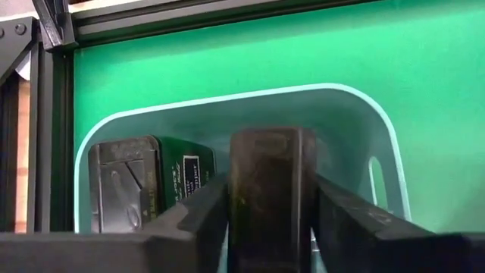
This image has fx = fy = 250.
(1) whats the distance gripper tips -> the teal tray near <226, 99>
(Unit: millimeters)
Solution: The fingertips are 42 millimeters from the teal tray near <226, 99>.
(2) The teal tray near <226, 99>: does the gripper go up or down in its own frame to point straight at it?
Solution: For pointing at the teal tray near <226, 99>, the required vertical shift in the gripper frame is up.
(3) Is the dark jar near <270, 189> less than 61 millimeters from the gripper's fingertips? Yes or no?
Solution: Yes.
